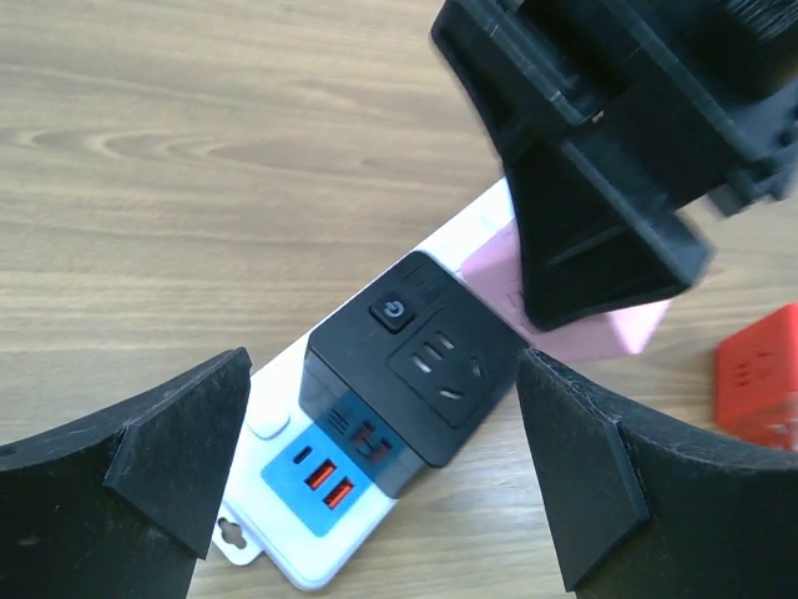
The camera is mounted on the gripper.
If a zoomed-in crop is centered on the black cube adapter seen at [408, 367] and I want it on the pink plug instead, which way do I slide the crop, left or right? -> Right
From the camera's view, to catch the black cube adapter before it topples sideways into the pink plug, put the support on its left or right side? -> Right
